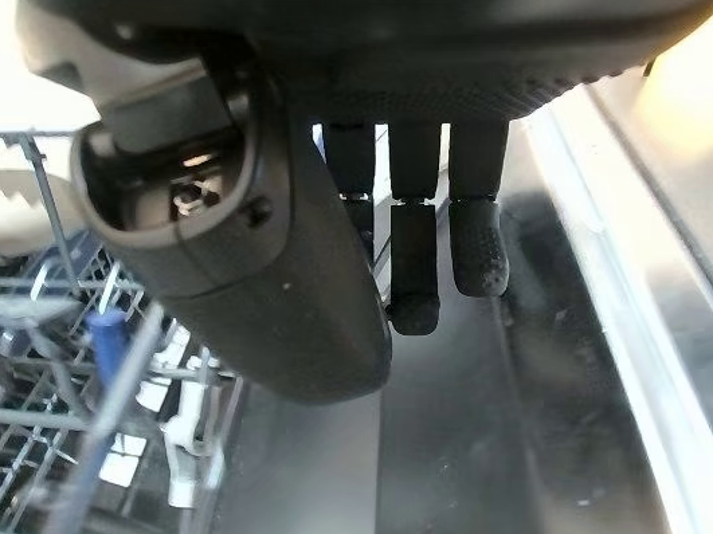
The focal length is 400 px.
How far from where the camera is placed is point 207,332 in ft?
0.211

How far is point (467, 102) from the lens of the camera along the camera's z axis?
0.069 m

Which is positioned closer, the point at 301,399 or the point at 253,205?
the point at 253,205

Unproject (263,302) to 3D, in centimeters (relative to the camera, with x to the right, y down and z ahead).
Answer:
(-1.4, 0.5, 6.1)

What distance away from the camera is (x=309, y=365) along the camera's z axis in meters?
0.076

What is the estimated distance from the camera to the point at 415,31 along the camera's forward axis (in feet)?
0.156

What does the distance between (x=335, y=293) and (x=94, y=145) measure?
0.039 metres

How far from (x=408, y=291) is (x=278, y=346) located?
0.065 meters

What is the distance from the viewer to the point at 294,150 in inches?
2.17

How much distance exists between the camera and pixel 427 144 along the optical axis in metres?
0.124

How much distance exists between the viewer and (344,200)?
5.34 inches

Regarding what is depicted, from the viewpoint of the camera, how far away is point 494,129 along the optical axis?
117 mm

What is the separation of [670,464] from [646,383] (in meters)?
0.027

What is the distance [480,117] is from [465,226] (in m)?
0.058

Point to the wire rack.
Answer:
(22, 384)

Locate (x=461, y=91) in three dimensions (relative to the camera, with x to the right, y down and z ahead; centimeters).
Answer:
(1.6, -2.7, 6.3)

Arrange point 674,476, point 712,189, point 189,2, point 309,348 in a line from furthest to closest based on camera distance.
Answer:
point 712,189
point 674,476
point 309,348
point 189,2

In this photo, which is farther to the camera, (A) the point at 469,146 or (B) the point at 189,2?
(A) the point at 469,146
